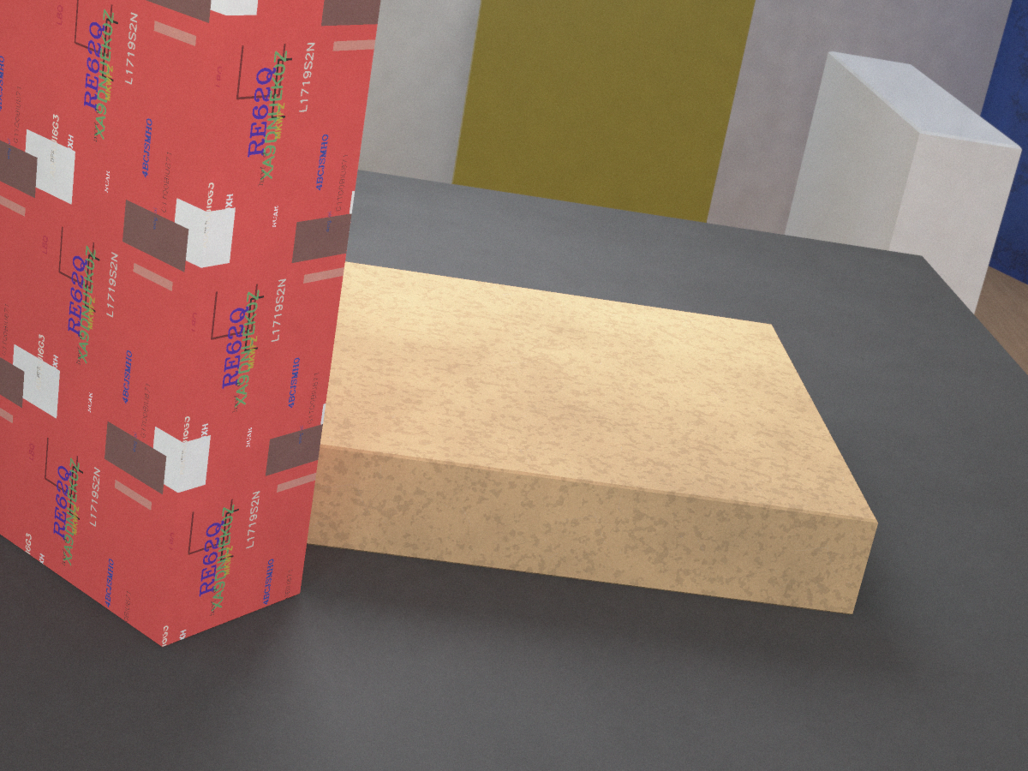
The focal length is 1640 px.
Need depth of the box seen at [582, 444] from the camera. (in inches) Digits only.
22.4
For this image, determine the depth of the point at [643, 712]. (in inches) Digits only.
19.1
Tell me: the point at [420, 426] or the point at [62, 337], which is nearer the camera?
point at [62, 337]
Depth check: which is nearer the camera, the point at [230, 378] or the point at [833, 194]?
point at [230, 378]
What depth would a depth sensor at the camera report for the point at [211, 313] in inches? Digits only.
17.3
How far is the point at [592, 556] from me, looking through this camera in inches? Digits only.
21.7
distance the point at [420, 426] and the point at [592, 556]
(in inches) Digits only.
2.9
